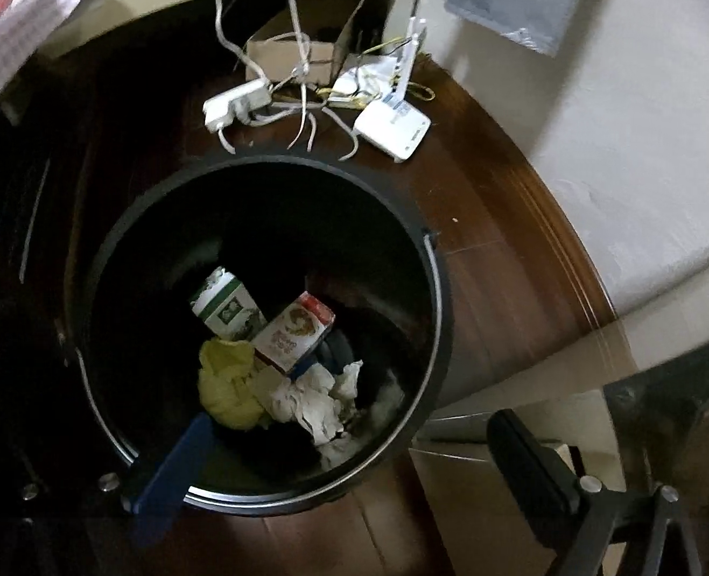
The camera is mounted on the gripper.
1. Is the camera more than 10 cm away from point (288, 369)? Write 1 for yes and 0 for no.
1
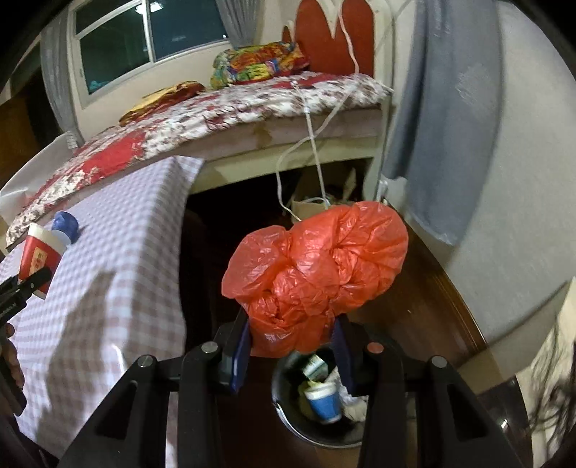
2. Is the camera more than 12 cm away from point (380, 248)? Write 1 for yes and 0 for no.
0
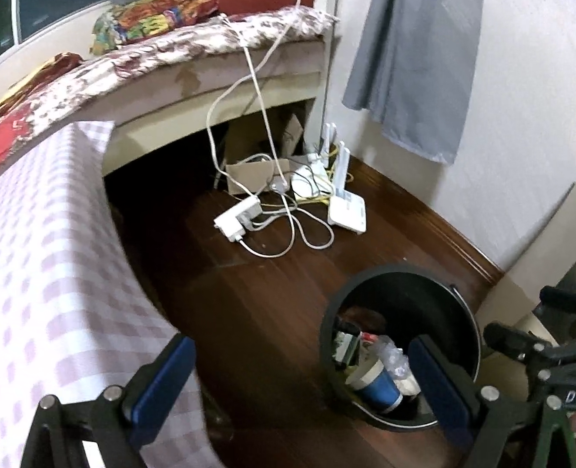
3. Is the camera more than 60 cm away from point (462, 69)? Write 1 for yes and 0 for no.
0
